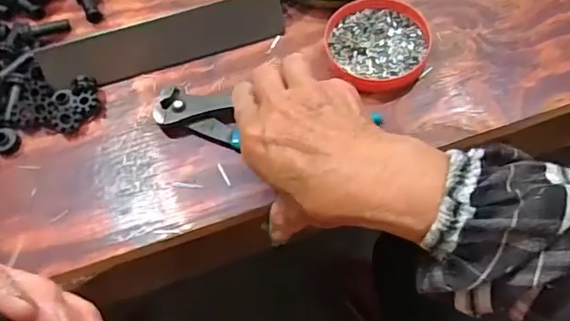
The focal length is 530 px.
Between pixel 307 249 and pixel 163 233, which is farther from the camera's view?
pixel 307 249

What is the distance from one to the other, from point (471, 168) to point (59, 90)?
0.313m

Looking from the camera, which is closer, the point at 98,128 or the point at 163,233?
the point at 163,233

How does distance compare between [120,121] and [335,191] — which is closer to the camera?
[335,191]

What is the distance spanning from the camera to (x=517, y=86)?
0.391 metres

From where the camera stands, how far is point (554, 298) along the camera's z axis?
0.811 ft

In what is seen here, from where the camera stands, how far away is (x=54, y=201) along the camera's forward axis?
15.11 inches

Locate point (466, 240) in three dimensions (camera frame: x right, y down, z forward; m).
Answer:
(0.089, 0.040, 0.254)

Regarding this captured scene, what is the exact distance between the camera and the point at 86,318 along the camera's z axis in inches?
8.98

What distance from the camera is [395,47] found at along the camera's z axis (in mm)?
411

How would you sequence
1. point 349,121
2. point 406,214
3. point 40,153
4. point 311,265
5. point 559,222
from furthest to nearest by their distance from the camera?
1. point 311,265
2. point 40,153
3. point 349,121
4. point 406,214
5. point 559,222

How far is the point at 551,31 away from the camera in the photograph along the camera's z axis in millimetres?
412

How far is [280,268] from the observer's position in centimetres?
108.7

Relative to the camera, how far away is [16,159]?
0.402 metres

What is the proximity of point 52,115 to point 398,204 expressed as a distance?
0.897ft

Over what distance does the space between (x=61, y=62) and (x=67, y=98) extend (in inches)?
1.34

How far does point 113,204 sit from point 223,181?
7.9cm

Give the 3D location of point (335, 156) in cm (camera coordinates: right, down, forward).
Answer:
(2.8, -0.2, 28.2)

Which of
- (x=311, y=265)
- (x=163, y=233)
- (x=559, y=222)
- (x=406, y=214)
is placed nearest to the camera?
(x=559, y=222)

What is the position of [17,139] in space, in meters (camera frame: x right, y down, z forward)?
(-0.199, -0.016, 0.403)

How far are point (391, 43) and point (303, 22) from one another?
76 millimetres

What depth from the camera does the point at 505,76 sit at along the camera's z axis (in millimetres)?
397

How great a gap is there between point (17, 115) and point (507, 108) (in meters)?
0.369
